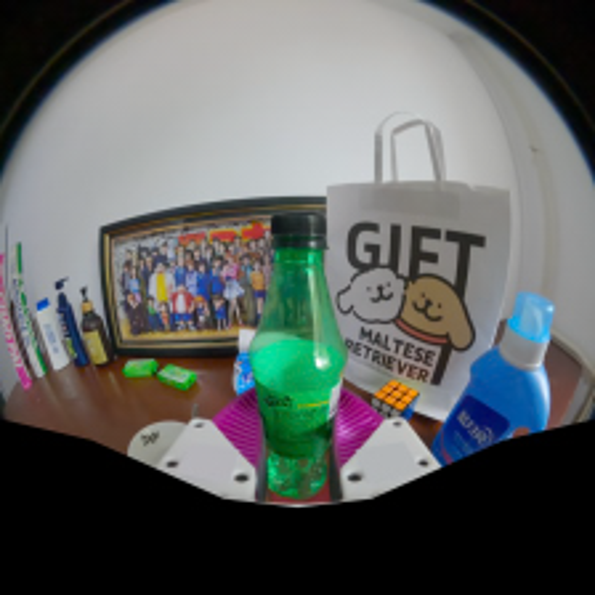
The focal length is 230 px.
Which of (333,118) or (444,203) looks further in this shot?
(333,118)

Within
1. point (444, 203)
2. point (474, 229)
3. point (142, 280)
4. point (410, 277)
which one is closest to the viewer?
point (474, 229)

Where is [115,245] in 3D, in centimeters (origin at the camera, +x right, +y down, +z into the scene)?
(-47.3, -13.2, 45.0)

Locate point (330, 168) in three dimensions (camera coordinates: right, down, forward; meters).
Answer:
(0.083, -0.322, 0.519)

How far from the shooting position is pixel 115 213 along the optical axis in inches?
18.34

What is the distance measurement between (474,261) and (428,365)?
0.527 feet

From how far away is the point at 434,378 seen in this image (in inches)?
11.16

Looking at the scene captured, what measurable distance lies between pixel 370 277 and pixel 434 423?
0.867 ft

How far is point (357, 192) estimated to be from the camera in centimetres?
33.1

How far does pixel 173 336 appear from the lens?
502 mm

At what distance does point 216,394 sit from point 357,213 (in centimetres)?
40.0

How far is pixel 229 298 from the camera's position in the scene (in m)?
0.508

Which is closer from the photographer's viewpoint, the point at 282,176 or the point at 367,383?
the point at 367,383

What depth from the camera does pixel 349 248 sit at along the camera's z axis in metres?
0.368

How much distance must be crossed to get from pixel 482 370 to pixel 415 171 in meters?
0.592

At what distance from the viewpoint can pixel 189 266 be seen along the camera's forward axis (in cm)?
48.9

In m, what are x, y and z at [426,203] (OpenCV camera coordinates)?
(0.167, -0.121, 0.250)

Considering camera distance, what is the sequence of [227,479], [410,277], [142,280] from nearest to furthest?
1. [227,479]
2. [410,277]
3. [142,280]

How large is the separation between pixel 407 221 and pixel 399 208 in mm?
22

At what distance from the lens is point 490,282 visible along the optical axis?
20.3cm

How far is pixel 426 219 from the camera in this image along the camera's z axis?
257 mm

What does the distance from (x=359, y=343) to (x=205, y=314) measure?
34.2 cm

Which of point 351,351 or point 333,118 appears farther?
point 333,118
